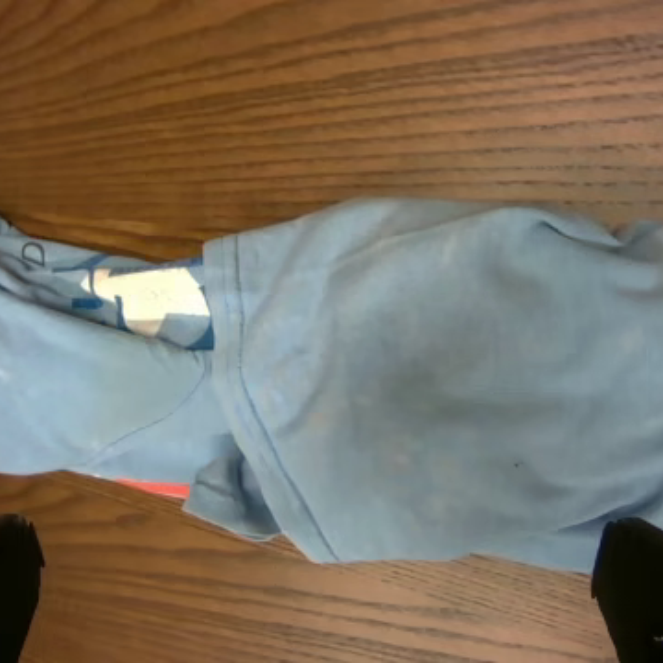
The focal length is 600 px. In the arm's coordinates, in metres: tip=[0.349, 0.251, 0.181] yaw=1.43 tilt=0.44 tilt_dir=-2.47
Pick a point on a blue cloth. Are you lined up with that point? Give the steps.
Blue cloth: pixel (455, 396)
Going straight down, the gripper lands at: (442, 367)
Gap right in the image ≈ 0.006 m
Gap up in the image ≈ -0.011 m
Image right, in the arm's axes = (cos(yaw), sin(yaw)) = (cos(1.43), sin(1.43)) = (0.140, 0.990)
Image up, in the arm's axes = (-sin(yaw), cos(yaw)) = (-0.990, 0.140)
Move = gap right × image right + gap up × image up = 0.006 × (0.140, 0.990) + (-0.011) × (-0.990, 0.140) = (0.012, 0.004) m
Target = tip + move = (0.349, 0.251) + (0.012, 0.004) = (0.361, 0.255) m
Length of the move = √(0.012² + 0.004²) = 0.013 m
Lined up (within 0.02 m)? 0.013 < 0.02, so yes
